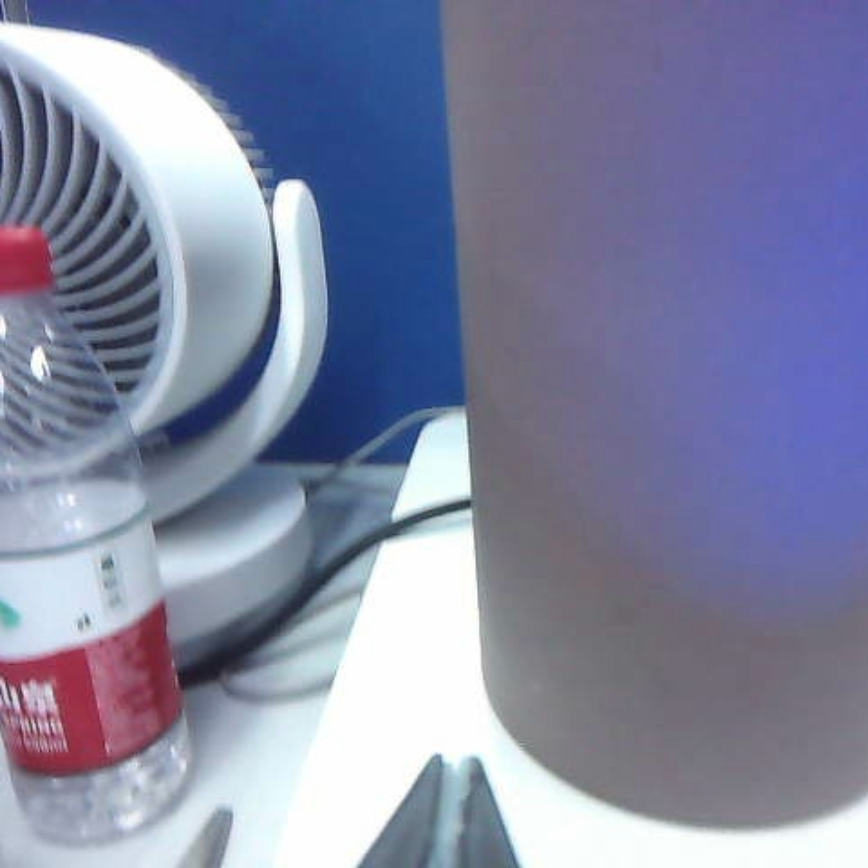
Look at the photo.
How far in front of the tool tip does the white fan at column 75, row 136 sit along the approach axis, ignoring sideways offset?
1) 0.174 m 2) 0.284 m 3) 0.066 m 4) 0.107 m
2
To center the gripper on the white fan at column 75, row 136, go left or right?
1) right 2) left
2
